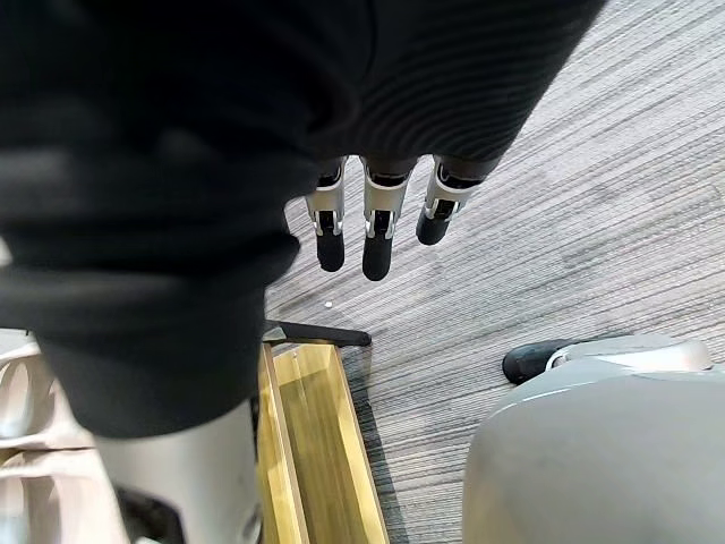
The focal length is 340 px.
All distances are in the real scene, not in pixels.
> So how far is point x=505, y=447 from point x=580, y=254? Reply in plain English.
Going straight from point x=505, y=447 to point x=580, y=254 covers 47.0 cm.
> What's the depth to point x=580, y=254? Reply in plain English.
The depth of point x=580, y=254 is 49.8 cm.
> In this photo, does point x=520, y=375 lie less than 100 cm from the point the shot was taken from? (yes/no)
Yes
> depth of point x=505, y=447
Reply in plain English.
Point x=505, y=447 has a depth from the camera of 13.0 cm.
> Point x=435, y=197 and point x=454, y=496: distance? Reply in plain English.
distance from point x=435, y=197 to point x=454, y=496 is roughly 55.9 cm
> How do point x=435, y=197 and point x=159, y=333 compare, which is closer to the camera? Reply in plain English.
Between point x=159, y=333 and point x=435, y=197, the nearer to the camera turns out to be point x=159, y=333.
